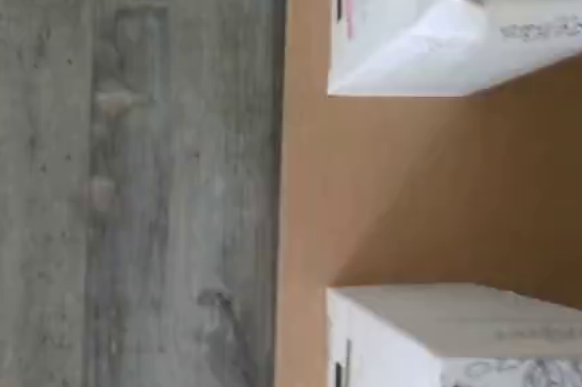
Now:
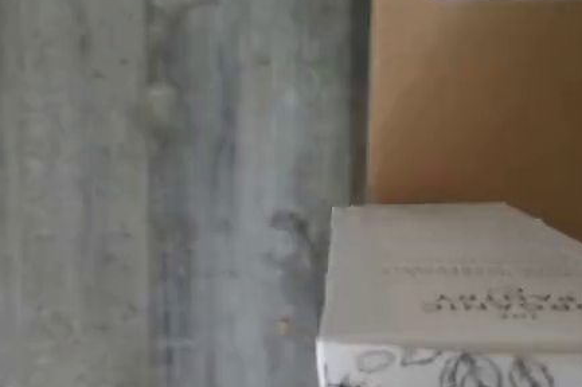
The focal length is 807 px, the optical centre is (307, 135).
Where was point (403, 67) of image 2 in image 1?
[309, 156]
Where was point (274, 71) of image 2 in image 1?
[203, 165]
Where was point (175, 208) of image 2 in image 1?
[111, 290]
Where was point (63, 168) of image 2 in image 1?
[9, 253]
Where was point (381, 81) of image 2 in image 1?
[290, 167]
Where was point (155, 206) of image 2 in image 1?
[92, 287]
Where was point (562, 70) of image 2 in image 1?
[442, 158]
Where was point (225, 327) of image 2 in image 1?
out of view
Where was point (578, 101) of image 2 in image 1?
[457, 184]
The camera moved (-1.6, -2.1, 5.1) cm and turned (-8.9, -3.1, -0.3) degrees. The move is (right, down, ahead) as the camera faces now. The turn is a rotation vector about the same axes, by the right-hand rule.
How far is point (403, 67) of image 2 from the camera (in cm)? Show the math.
Same point in image 1: (309, 156)
Lens distortion: small
Corrected for the turn = (309, 156) rotated by (8.9, 3.1, 0.3) degrees = (353, 30)
Parallax in x = 353 - 403 = -50 px
Pixels from centre = 353 - 307 = 46 px
Depth = (focal length × move right - pixels from centre × move ahead) / parallax = (807 × (-1.6) - 46 × 5.1) / (-50) = (-1291.2 - 234.6) / (-50) = -1525.8 / (-50) = 30.5 cm
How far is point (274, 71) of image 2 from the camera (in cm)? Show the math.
Same point in image 1: (203, 165)
Lens distortion: small
Corrected for the turn = (203, 165) rotated by (8.9, 3.1, 0.3) degrees = (247, 39)
Parallax in y = 39 - 71 = -32 px
Pixels from centre = 39 - 135 = -96 px
Depth = (focal length × move down - pixels from centre × move ahead) / parallax = (807 × (-2.1) - (-96) × 5.1) / (-32) = (-1694.7 - (-489.6)) / (-32) = -1205.1 / (-32) = 37.7 cm
